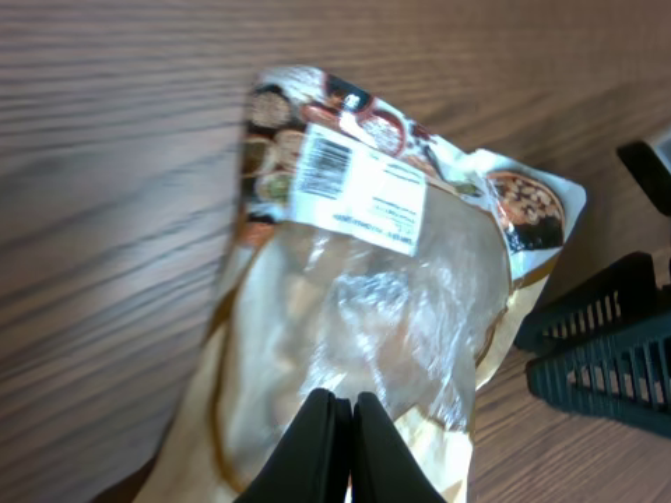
Prompt: What is the distance between the camera and point x=429, y=375?
Response: 0.174 m.

Prompt: What is the distance between the camera and point x=355, y=143?
Response: 0.175 m.

Prompt: What is the distance between the camera and point x=277, y=217?
Response: 0.169 m.

